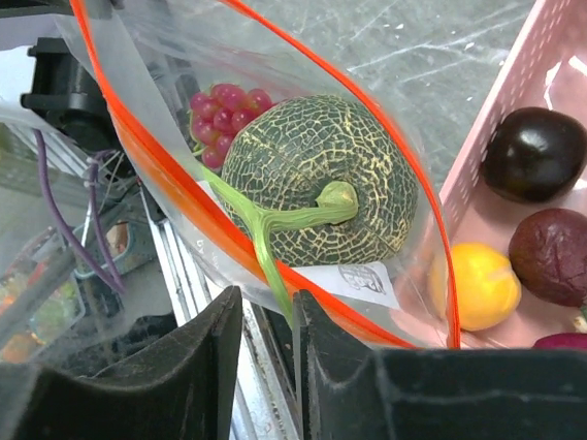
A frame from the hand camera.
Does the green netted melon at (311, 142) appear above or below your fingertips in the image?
above
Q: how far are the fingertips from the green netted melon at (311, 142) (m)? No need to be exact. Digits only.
0.08
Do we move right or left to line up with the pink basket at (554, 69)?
right
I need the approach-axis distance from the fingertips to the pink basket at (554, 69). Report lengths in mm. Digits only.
221
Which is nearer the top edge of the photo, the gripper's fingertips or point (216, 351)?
the gripper's fingertips
